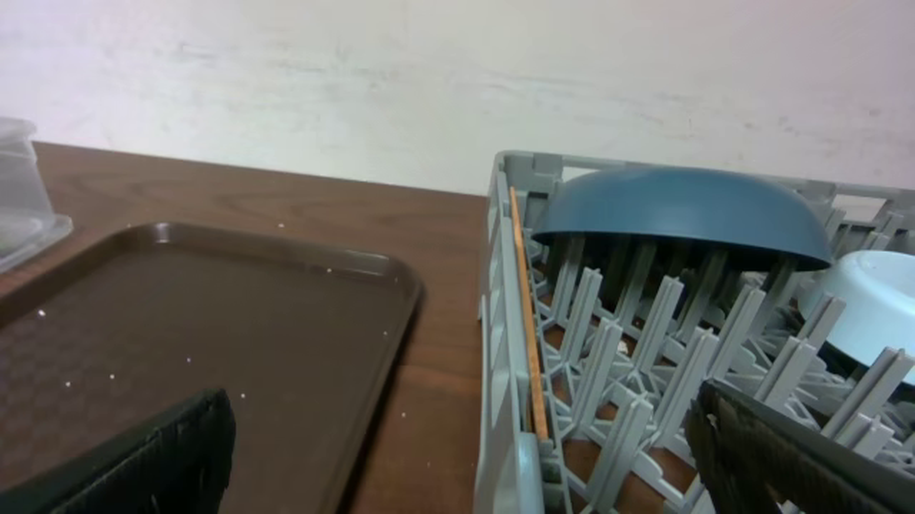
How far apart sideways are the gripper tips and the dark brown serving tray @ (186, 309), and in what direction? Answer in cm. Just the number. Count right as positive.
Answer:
-21.6
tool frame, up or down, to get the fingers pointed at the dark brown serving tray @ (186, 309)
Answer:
down
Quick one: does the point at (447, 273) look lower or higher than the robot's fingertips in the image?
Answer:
higher
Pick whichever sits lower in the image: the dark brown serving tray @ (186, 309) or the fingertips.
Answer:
the fingertips
